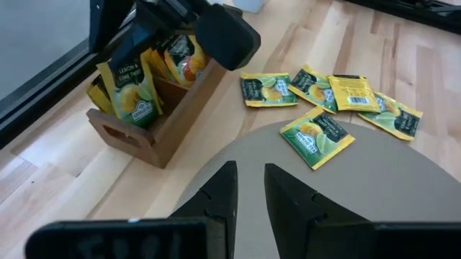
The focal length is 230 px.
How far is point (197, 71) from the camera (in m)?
0.301
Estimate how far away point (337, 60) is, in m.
0.392
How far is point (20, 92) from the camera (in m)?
1.330
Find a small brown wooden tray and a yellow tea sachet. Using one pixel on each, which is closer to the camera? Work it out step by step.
Small brown wooden tray: pixel (151, 143), depth ≈ 22.3 cm
Yellow tea sachet: pixel (314, 133), depth ≈ 29.8 cm
Comparison: 22.3 < 29.8
Closer to the camera: small brown wooden tray
